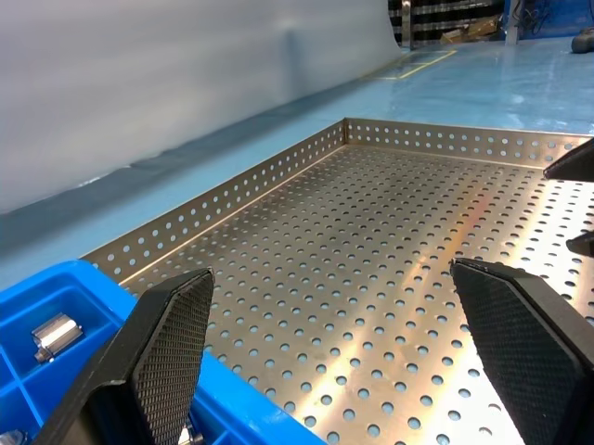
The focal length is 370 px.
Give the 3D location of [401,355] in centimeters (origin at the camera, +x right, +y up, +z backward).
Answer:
(6.5, -8.4, -23.1)

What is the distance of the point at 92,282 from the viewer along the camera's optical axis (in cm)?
23.4

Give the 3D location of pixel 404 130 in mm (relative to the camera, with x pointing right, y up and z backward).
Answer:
(145, 128, -499)

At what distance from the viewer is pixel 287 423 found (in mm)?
139

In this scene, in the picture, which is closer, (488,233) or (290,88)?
(488,233)

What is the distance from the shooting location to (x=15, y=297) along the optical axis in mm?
227

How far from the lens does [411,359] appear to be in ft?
0.745

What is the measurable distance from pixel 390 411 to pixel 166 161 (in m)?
0.517

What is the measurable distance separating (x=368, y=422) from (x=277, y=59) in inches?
29.88

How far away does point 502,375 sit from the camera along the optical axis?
3.25 inches

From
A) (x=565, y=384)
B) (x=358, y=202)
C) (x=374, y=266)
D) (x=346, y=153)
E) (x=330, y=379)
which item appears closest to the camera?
(x=565, y=384)

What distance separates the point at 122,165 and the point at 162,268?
321mm

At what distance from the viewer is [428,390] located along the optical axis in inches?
8.24

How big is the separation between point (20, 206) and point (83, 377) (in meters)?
0.573

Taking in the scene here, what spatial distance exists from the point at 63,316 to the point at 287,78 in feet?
2.370

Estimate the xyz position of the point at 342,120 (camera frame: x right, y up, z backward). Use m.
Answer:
(0.068, 0.155, -0.552)

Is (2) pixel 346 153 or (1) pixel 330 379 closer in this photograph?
(1) pixel 330 379

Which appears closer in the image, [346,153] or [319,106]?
[346,153]

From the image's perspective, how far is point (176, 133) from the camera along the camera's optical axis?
25.78 inches

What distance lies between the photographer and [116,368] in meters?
0.061

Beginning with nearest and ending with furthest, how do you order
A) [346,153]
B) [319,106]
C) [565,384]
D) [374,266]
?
1. [565,384]
2. [374,266]
3. [346,153]
4. [319,106]

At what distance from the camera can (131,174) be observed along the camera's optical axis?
1.857ft
